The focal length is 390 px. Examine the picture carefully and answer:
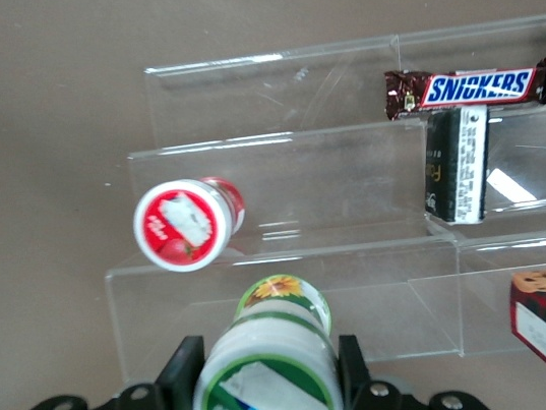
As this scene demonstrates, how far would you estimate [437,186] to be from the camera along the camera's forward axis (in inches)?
10.33

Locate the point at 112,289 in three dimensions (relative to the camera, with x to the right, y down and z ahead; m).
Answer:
(-0.105, 0.055, 0.261)

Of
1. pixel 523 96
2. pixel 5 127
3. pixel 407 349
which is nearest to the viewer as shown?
pixel 407 349

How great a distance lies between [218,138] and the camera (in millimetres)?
397

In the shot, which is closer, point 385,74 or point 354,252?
point 354,252

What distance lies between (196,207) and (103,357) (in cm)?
30.1

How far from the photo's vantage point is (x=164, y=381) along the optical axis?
0.114 meters

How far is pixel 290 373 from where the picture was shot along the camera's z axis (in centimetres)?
12.9

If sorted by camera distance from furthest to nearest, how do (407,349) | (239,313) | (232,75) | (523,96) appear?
(232,75) > (523,96) > (407,349) > (239,313)

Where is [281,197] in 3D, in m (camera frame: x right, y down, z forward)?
(0.009, -0.007, 0.396)

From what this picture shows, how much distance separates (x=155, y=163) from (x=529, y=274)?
0.323 metres

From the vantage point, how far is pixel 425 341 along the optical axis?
0.252 metres

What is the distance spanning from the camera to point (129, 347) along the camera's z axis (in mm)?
269

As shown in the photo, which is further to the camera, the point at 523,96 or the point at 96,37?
the point at 96,37

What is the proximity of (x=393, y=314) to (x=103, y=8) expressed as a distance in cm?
38.6

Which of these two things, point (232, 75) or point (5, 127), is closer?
point (232, 75)

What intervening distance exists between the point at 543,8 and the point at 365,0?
16.7cm

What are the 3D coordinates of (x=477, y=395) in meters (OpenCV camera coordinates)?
(0.220, 0.205, 0.401)

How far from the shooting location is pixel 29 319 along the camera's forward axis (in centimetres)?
43.8

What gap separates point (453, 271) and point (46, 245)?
1.314ft

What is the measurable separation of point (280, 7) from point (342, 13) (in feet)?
0.195

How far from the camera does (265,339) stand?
0.442 ft

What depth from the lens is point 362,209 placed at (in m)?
0.389
